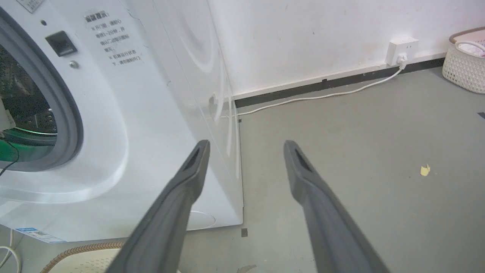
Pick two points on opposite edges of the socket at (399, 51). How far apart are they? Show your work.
Actual size ≈ 11.5 cm
Edges: (387, 51), (416, 51)
Apparent size = 416 − 387 = 29 px
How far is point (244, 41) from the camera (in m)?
0.676
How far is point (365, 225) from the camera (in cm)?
42.4
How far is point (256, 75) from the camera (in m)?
0.764
